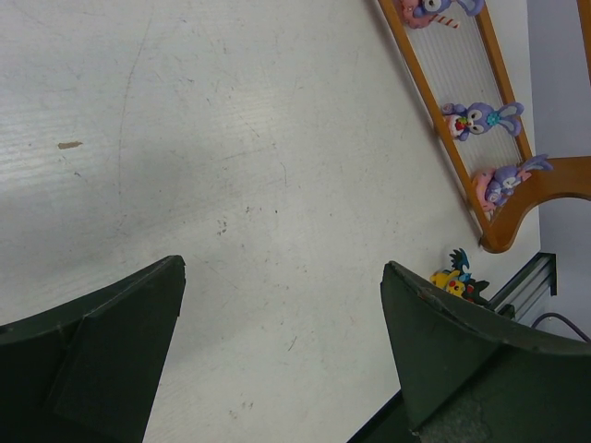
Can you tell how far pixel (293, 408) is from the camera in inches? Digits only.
13.1
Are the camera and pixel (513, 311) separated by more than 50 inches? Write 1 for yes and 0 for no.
0
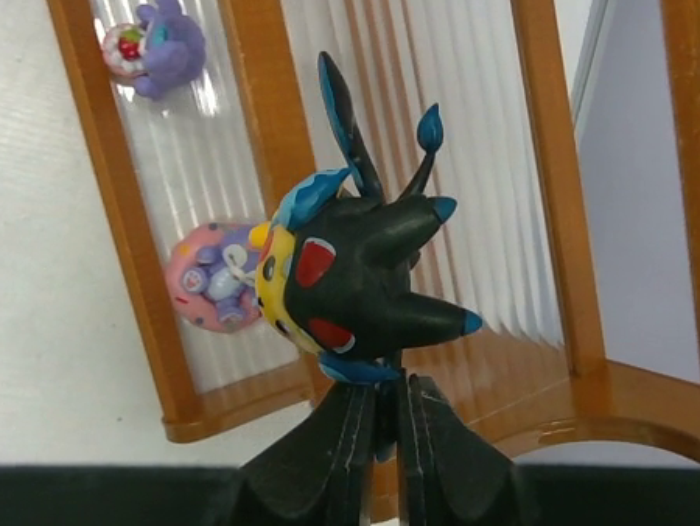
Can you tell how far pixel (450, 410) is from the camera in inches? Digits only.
3.9
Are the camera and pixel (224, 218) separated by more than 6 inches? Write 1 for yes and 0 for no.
1
